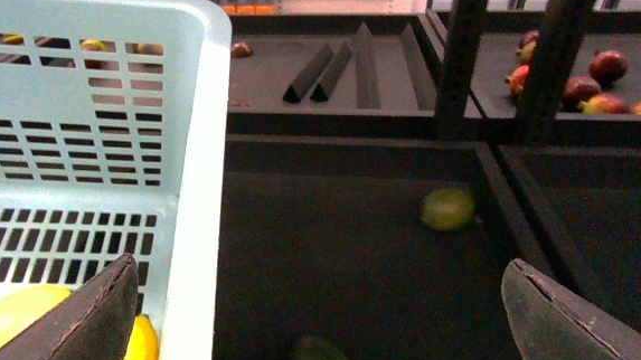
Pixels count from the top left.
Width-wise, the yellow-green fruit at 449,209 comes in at 8.4 centimeters.
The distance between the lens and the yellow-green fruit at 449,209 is 69.2 centimeters.
